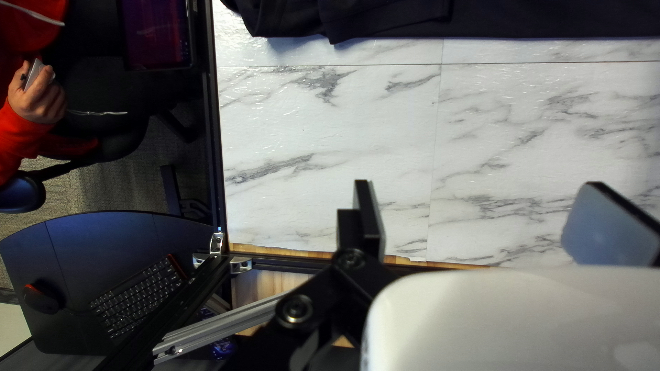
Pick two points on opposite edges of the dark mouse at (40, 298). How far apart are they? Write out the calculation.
Physical size ≈ 6.5 cm
Edges: (35, 309), (47, 287)
Apparent size = √((47 − 35)² + (309 − 287)²) = 25 px
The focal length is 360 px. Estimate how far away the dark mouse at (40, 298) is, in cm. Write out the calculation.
Depth = focal length × physical size ÷ apparent size = 360 × 6.5 ÷ 25 = 93.6 cm
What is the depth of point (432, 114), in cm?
48.0
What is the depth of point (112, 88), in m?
0.90
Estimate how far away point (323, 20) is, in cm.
44.3
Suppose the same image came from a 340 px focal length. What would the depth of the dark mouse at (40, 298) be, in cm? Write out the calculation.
Depth = focal length × physical size ÷ apparent size = 340 × 6.5 ÷ 25 = 88.4 cm
